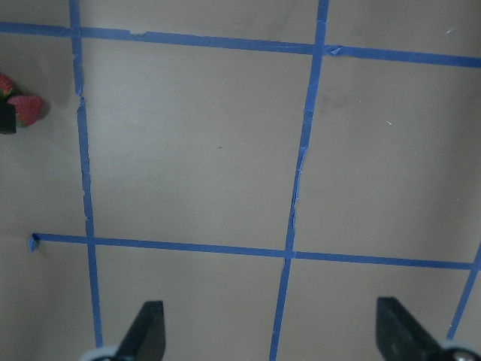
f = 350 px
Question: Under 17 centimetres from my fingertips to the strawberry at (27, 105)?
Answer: no

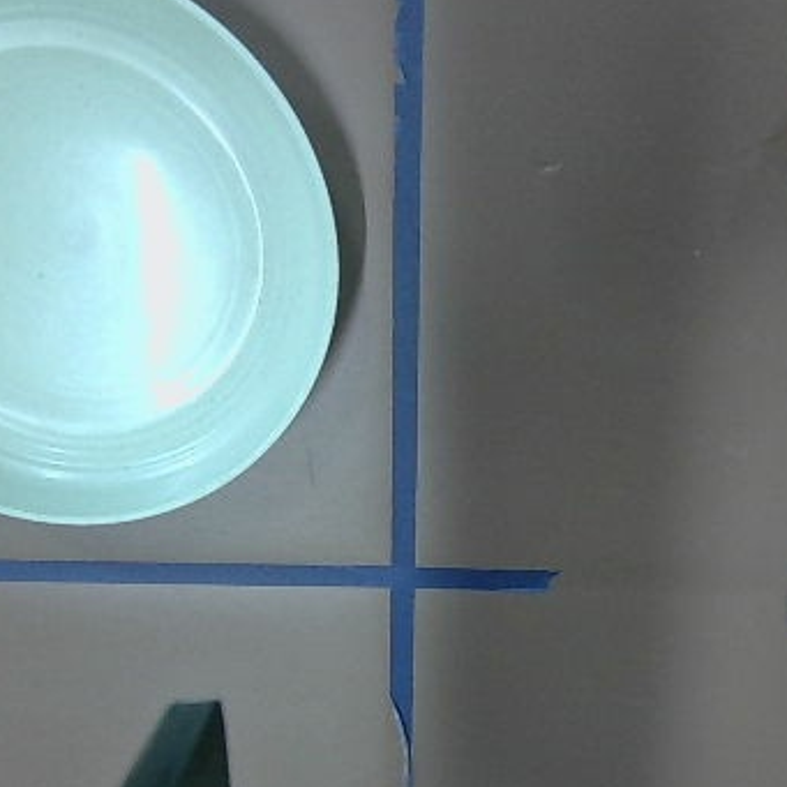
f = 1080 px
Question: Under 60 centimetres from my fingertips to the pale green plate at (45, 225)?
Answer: yes

